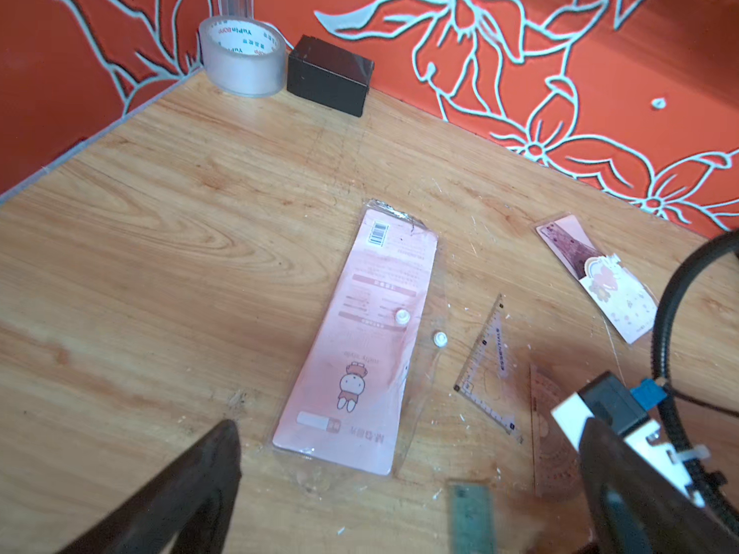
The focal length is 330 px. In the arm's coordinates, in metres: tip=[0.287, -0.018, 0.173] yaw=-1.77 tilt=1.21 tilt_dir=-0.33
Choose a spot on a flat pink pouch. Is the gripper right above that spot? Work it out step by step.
Flat pink pouch: at (365, 340)
Spot straight below the gripper: (329, 502)
Offset right in the image ≈ 0.014 m
Offset up in the image ≈ 0.102 m
Image right, in the arm's axes = (cos(yaw), sin(yaw)) = (cos(-1.77), sin(-1.77)) = (-0.198, -0.980)
Image up, in the arm's axes = (-sin(yaw), cos(yaw)) = (0.980, -0.198)
Move = offset right × image right + offset up × image up = 0.014 × (-0.198, -0.980) + 0.102 × (0.980, -0.198) = (0.097, -0.034) m
New position = tip + move = (0.287, -0.018) + (0.097, -0.034) = (0.384, -0.052) m
Length of the move = √(0.097² + (-0.034)²) = 0.103 m
Lined up (within 0.02 m)? 0.103 ≥ 0.02, so no
